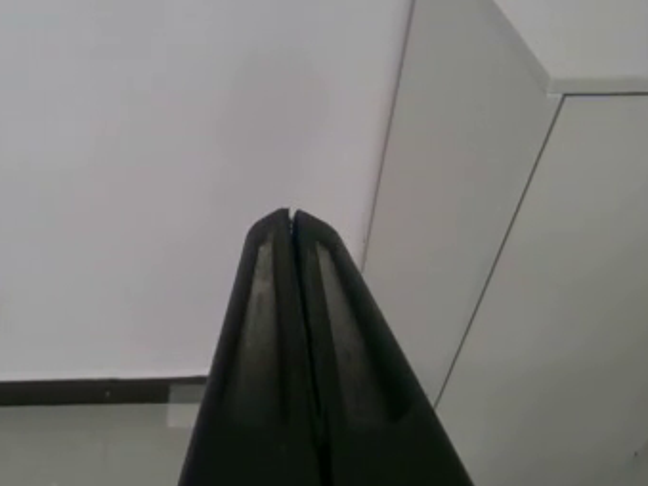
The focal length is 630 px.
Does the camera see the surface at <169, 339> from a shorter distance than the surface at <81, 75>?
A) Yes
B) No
B
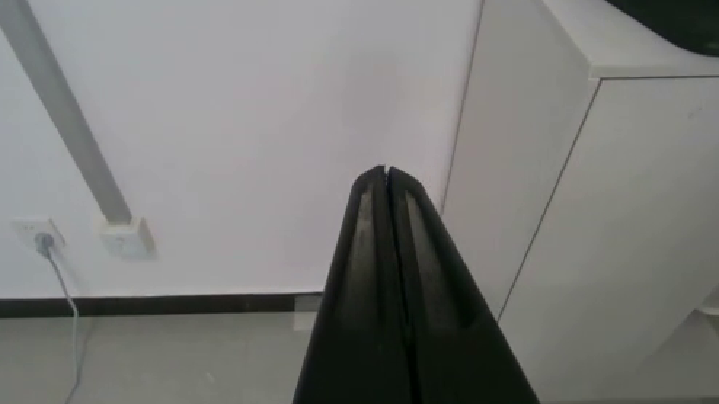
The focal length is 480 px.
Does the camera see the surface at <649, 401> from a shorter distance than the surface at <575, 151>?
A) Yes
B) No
B
